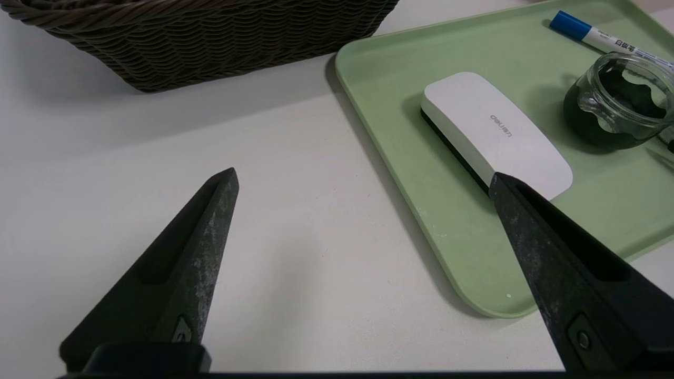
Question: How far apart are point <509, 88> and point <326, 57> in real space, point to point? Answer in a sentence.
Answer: Going straight from point <509, 88> to point <326, 57> covers 18.0 centimetres.

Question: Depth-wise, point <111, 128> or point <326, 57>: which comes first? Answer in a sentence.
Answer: Weighing point <111, 128> against point <326, 57> for camera distance, the nearer is point <111, 128>.

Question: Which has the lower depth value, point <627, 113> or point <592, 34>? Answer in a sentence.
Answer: Of point <627, 113> and point <592, 34>, the camera is closer to point <627, 113>.

